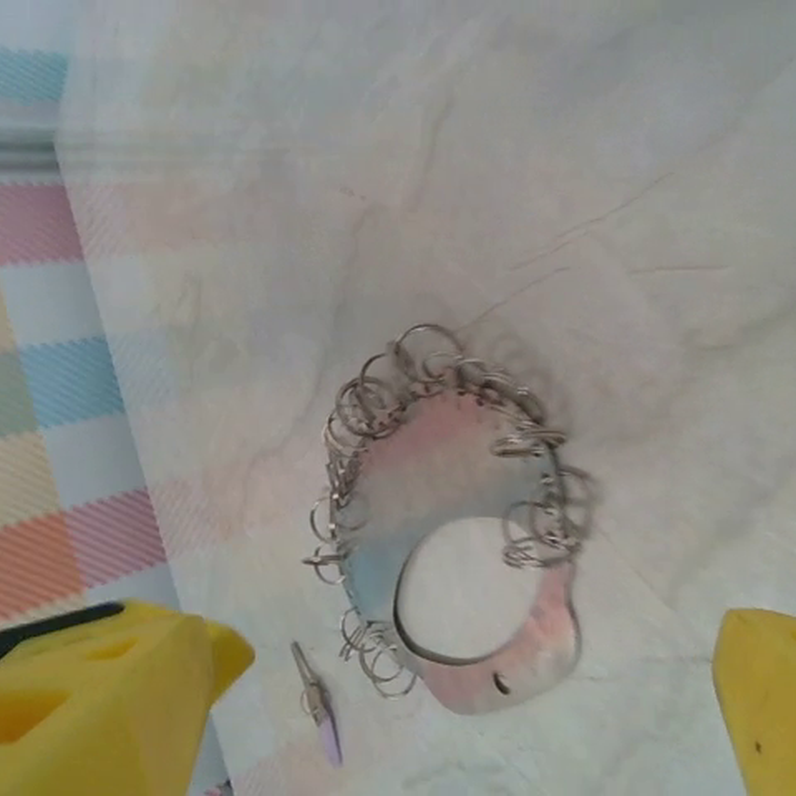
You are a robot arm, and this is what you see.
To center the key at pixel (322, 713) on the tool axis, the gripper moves 7.9 centimeters to the left and 27.1 centimeters down.
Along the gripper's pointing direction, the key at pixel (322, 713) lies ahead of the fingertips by 20.0 centimeters.
